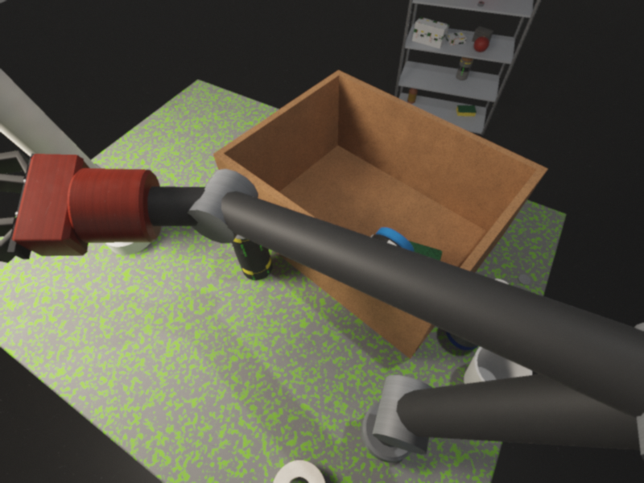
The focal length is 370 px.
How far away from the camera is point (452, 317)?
0.708ft

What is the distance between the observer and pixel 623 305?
1.588 m

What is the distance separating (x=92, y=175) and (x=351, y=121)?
513 mm

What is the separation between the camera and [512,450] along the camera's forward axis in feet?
4.233

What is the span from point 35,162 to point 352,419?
0.477 metres

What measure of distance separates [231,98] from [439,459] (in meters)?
0.876

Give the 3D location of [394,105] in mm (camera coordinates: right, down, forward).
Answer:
(125, -237, 635)

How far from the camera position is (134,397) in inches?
20.77

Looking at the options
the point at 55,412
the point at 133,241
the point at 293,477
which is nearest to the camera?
the point at 133,241

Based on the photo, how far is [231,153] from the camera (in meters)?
0.578

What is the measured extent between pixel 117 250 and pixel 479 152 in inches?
25.11

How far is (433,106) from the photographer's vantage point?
238.2 cm

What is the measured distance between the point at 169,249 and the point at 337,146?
0.415 meters

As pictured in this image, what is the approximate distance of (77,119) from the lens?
7.866 feet

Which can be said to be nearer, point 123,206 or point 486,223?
point 123,206

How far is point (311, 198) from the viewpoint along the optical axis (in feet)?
2.394

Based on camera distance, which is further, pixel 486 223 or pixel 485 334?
pixel 486 223

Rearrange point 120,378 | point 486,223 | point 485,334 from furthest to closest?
point 486,223, point 120,378, point 485,334

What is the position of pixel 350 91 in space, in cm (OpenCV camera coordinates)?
(5.4, -28.1, 68.5)

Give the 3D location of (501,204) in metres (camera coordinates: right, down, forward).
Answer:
(0.302, -0.063, 0.614)

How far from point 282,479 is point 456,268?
379 mm

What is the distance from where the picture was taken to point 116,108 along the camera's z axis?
245.7 centimetres

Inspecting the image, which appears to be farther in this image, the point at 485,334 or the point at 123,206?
the point at 123,206
